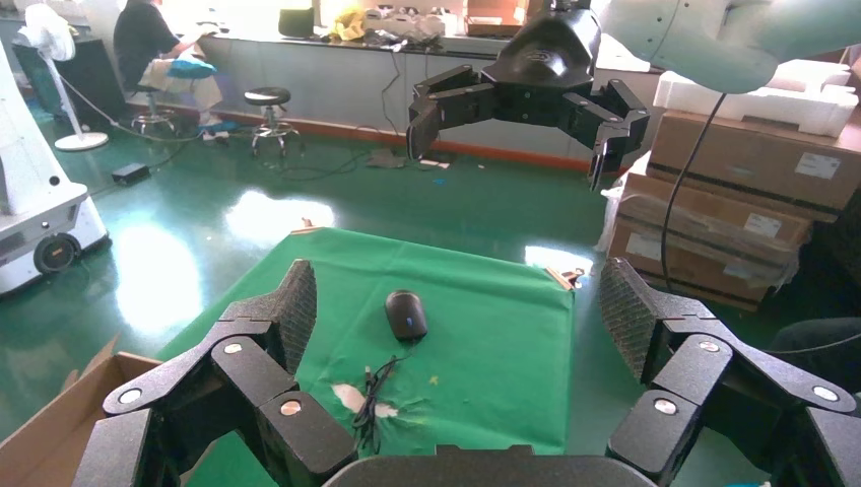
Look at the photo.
Q: Tell me if the mouse is wider than 3 cm. Reply YES or NO.
A: YES
Q: Say the depth of the mouse. [cm] Round it.
A: 69 cm
Q: Along whichever side is longest, how long is the mouse (cm)? Round it.
A: 9 cm
